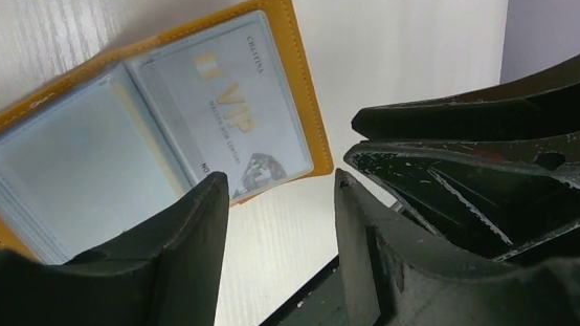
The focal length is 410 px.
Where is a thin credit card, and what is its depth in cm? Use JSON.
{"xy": [215, 88], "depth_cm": 18.7}
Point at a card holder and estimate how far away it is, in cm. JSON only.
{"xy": [101, 149], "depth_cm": 17.1}
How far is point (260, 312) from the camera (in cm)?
28.7
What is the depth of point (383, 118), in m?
0.20
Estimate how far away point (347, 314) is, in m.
0.37
